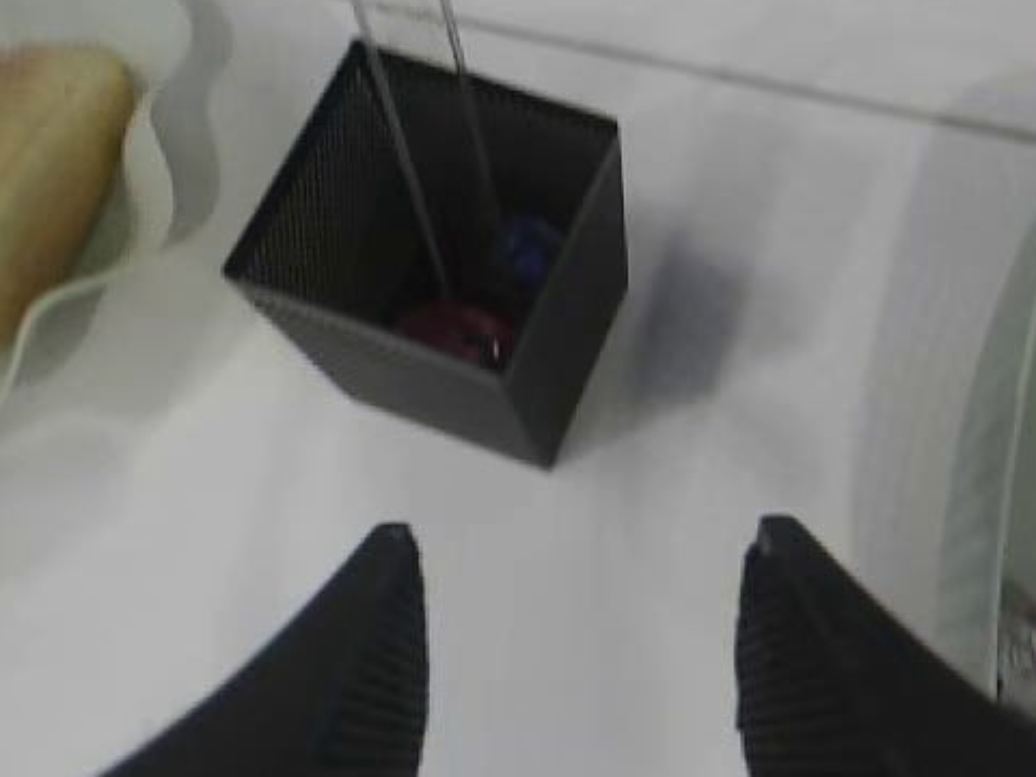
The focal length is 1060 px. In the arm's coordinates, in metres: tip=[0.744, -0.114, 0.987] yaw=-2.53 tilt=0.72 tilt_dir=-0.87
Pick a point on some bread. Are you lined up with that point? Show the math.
Bread: at (1, 188)
Going straight down, the gripper lands at: (616, 606)
Offset right in the picture ≈ -0.179 m
Offset up in the picture ≈ 0.122 m
Picture right, in the arm's axes = (cos(yaw), sin(yaw)) = (cos(-2.53), sin(-2.53)) = (-0.819, -0.574)
Picture up, in the arm's axes = (-sin(yaw), cos(yaw)) = (0.574, -0.819)
Move = offset right × picture right + offset up × picture up = -0.179 × (-0.819, -0.574) + 0.122 × (0.574, -0.819) = (0.217, 0.003) m
New position = tip + move = (0.744, -0.114) + (0.217, 0.003) = (0.961, -0.111) m
Length of the move = √(0.217² + 0.003²) = 0.217 m
Lined up (within 0.02 m)? 0.217 ≥ 0.02, so no
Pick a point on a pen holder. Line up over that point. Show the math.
Pen holder: at (443, 262)
Going straight down, the gripper lands at: (616, 606)
Offset right in the picture ≈ -0.053 m
Offset up in the picture ≈ 0.108 m
Picture right, in the arm's axes = (cos(yaw), sin(yaw)) = (cos(-2.53), sin(-2.53)) = (-0.819, -0.574)
Picture up, in the arm's axes = (-sin(yaw), cos(yaw)) = (0.574, -0.819)
Move = offset right × picture right + offset up × picture up = -0.053 × (-0.819, -0.574) + 0.108 × (0.574, -0.819) = (0.105, -0.058) m
New position = tip + move = (0.744, -0.114) + (0.105, -0.058) = (0.849, -0.172) m
Length of the move = √(0.105² + (-0.058)²) = 0.120 m
Lined up already (within 0.02 m)? 0.120 ≥ 0.02, so no
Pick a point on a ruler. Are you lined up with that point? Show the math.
Ruler: at (404, 22)
Going straight down, the gripper lands at: (616, 606)
Offset right in the picture ≈ -0.046 m
Offset up in the picture ≈ 0.134 m
Picture right, in the arm's axes = (cos(yaw), sin(yaw)) = (cos(-2.53), sin(-2.53)) = (-0.819, -0.574)
Picture up, in the arm's axes = (-sin(yaw), cos(yaw)) = (0.574, -0.819)
Move = offset right × picture right + offset up × picture up = -0.046 × (-0.819, -0.574) + 0.134 × (0.574, -0.819) = (0.115, -0.083) m
New position = tip + move = (0.744, -0.114) + (0.115, -0.083) = (0.859, -0.197) m
Length of the move = √(0.115² + (-0.083)²) = 0.142 m
Lined up (within 0.02 m)? 0.142 ≥ 0.02, so no
